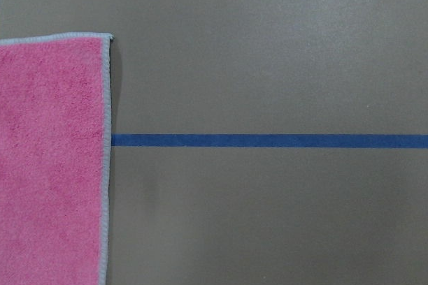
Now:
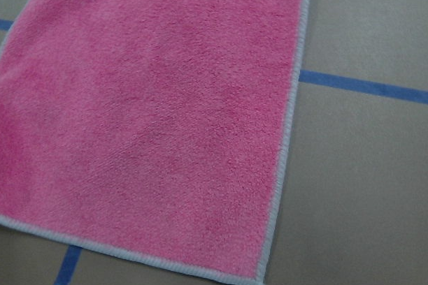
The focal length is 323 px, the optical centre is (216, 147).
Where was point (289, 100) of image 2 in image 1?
[103, 167]
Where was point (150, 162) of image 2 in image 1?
[0, 247]
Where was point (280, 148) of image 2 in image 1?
[100, 214]
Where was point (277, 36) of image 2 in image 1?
[87, 105]
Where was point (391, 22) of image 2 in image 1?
[186, 68]
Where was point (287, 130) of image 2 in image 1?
[105, 197]
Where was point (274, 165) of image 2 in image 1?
[97, 230]
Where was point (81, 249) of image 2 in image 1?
out of view
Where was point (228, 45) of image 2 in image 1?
[46, 124]
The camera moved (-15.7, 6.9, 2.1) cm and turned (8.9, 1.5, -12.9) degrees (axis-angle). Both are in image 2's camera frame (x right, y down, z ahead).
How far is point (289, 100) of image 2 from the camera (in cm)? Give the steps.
Same point in image 1: (103, 167)
Lens distortion: small
With the camera's turn undone = (103, 167) rotated by (-8.9, -1.5, 12.9) degrees = (84, 191)
Shift in x = 84 - 289 = -205 px
Pixels from centre = 84 - 216 = -132 px
Depth = (focal length * move right - pixels from centre * move ahead) / shift = (323 * (-15.7) - (-132) * 2.1) / (-205) = (-5071.1 - (-277.2)) / (-205) = -4793.9 / (-205) = 23.4 cm
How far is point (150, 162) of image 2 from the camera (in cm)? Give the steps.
Same point in image 1: (0, 247)
Lens distortion: small
With the camera's turn undone = (0, 247) rotated by (-8.9, -1.5, 12.9) degrees = (-48, 250)
Shift in x = -48 - 150 = -198 px
Pixels from centre = -48 - 216 = -264 px
Depth = (focal length * move right - pixels from centre * move ahead) / shift = (323 * (-15.7) - (-264) * 2.1) / (-198) = (-5071.1 - (-554.4)) / (-198) = -4516.7 / (-198) = 22.8 cm
